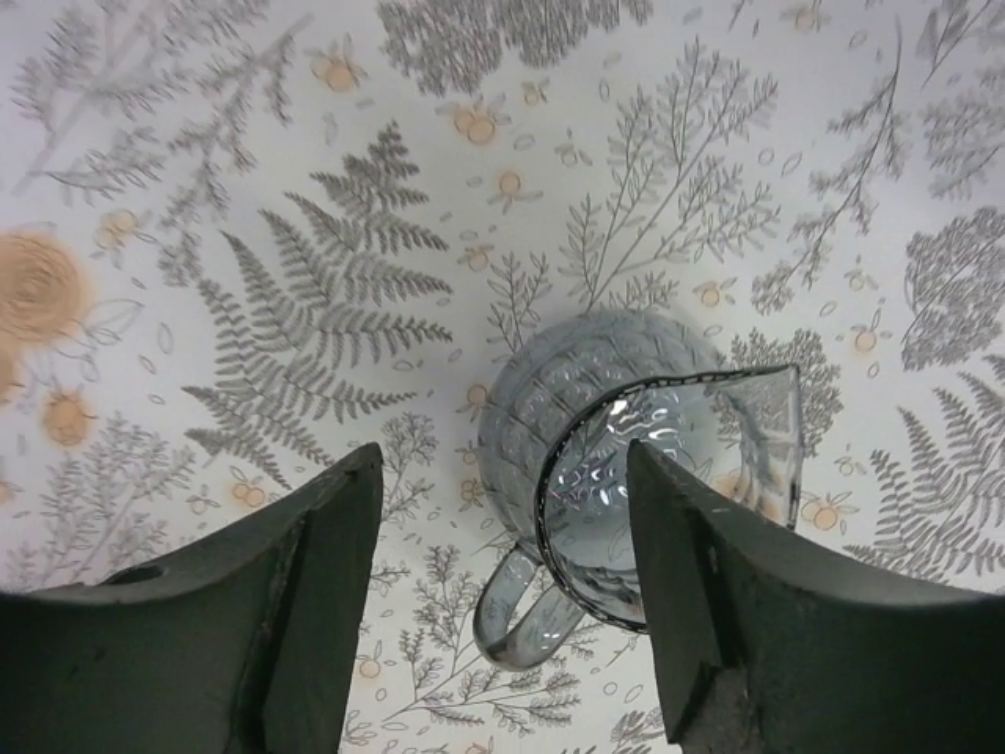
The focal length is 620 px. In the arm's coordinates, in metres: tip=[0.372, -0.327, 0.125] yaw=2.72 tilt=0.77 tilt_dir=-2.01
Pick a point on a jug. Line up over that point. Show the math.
Jug: pixel (570, 448)
Going straight down, the gripper lands at: (502, 407)
Error right in the image ≈ 0.019 m
Error up in the image ≈ -0.003 m
Image right, in the arm's axes = (cos(yaw), sin(yaw)) = (cos(2.72), sin(2.72)) = (-0.912, 0.409)
Image up, in the arm's axes = (-sin(yaw), cos(yaw)) = (-0.409, -0.912)
Move = error right * image right + error up * image up = 0.019 * (-0.912, 0.409) + (-0.003) * (-0.409, -0.912) = (-0.016, 0.011) m
New position = tip + move = (0.372, -0.327) + (-0.016, 0.011) = (0.356, -0.316) m
Length of the move = sqrt((-0.016)^2 + 0.011^2) = 0.019 m
Lined up before moving (within 0.02 m)? 0.019 < 0.02, so yes
